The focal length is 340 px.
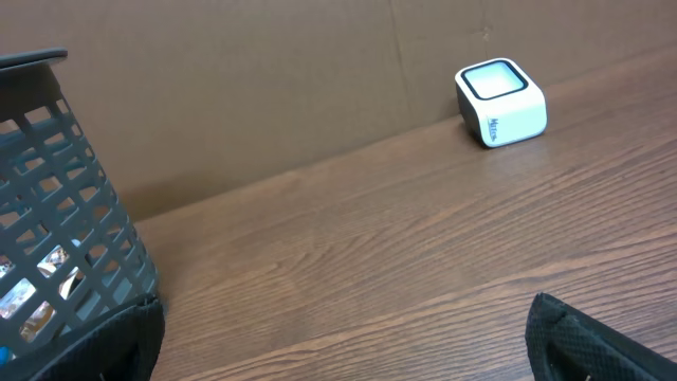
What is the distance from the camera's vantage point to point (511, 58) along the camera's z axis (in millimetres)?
594

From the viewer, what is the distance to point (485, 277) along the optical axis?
303 mm

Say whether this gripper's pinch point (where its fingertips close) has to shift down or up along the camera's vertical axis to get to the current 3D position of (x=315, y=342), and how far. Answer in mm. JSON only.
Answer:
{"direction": "down", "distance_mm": 98}

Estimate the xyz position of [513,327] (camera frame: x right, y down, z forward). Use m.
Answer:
(0.131, 0.103, 0.258)

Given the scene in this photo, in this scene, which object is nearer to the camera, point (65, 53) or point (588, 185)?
point (65, 53)

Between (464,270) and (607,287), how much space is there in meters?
0.106

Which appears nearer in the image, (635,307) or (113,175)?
(635,307)

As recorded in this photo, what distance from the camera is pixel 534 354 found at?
83 mm

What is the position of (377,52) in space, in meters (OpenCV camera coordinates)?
(0.063, -0.232, 0.572)

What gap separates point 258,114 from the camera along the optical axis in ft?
1.982

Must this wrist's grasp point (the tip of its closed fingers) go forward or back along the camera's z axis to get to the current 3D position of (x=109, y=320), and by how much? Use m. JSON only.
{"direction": "back", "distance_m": 0.020}

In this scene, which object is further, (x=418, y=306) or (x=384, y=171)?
(x=384, y=171)

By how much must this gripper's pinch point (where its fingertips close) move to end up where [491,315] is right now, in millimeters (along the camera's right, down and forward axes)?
(121, 65, 176)

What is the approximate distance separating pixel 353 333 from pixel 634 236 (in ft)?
0.838

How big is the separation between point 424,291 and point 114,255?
28.9 cm

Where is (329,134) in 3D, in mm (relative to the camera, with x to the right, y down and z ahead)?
(-18, -103, 629)

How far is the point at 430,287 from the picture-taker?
0.313 m

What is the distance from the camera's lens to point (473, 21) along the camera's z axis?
1.846 feet

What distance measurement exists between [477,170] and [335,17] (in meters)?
0.325

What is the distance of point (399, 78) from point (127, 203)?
564mm

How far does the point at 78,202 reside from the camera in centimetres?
29.3

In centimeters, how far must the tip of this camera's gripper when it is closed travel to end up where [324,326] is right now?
23.3

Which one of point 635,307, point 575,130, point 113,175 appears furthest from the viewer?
point 113,175

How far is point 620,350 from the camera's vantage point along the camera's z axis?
0.209 ft

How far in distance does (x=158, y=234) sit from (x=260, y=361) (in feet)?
1.225

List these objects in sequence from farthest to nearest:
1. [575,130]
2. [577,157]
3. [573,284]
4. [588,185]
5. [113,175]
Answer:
[113,175] → [575,130] → [577,157] → [588,185] → [573,284]

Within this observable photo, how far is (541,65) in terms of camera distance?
1.979 feet
